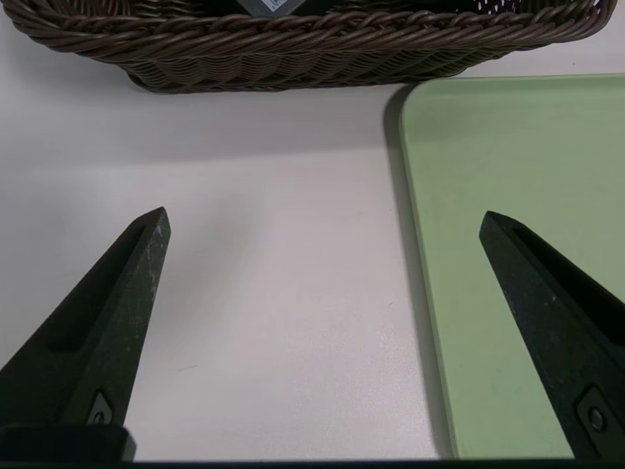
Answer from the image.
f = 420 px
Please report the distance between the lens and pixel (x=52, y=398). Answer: 6.2 cm
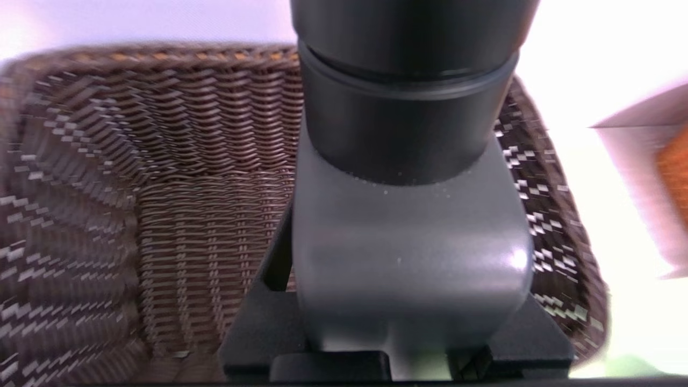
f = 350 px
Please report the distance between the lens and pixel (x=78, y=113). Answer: 18.6 cm
